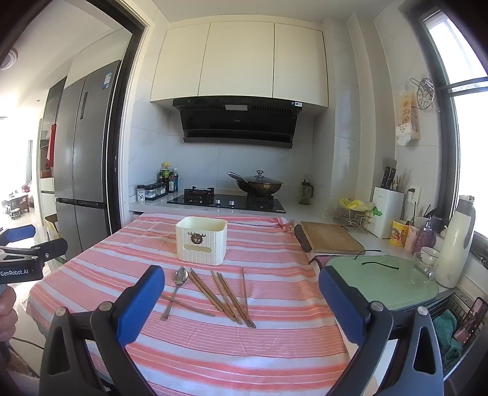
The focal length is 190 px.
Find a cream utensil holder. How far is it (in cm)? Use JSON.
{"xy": [200, 237], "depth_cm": 57.7}
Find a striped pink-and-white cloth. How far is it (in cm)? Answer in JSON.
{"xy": [295, 352], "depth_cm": 27.9}
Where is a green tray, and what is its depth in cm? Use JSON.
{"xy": [382, 284], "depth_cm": 36.7}
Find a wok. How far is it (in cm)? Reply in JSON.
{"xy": [256, 185], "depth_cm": 115.8}
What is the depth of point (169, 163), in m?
1.566
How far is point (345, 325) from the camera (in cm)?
7.0
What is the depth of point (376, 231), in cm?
77.8
